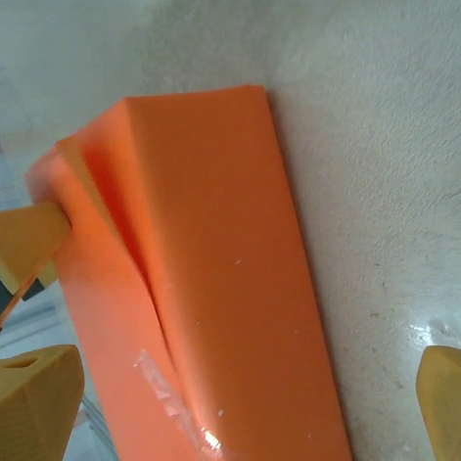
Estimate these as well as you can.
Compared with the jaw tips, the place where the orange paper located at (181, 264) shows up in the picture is higher.
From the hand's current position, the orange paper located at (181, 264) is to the left.
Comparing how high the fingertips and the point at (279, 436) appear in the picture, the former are higher.
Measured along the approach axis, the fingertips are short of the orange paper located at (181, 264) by 41 millimetres.
